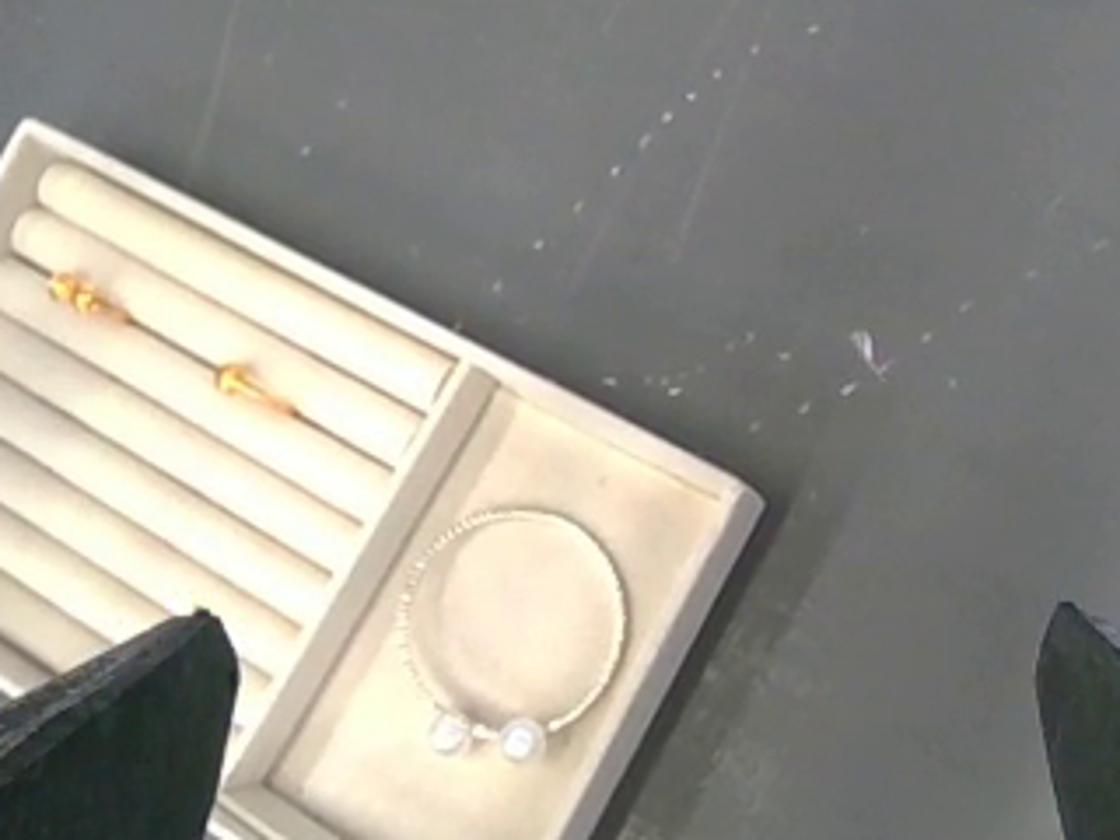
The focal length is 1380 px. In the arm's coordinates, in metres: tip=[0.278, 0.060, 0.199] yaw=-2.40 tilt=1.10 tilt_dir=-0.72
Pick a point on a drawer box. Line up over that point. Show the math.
Drawer box: at (50, 477)
Going straight down, the gripper lands at: (808, 709)
Error right in the image: about -0.203 m
Error up in the image: about 0.063 m
Image right, in the arm's axes = (cos(yaw), sin(yaw)) = (cos(-2.40), sin(-2.40)) = (-0.737, -0.675)
Image up, in the arm's axes = (-sin(yaw), cos(yaw)) = (0.675, -0.737)
Move = error right * image right + error up * image up = -0.203 * (-0.737, -0.675) + 0.063 * (0.675, -0.737) = (0.192, 0.091) m
Goal = tip + move = (0.278, 0.060) + (0.192, 0.091) = (0.470, 0.151) m
Distance to move = sqrt(0.192^2 + 0.091^2) = 0.212 m
Lined up before the move (within 0.02 m)? 0.212 >= 0.02, so no
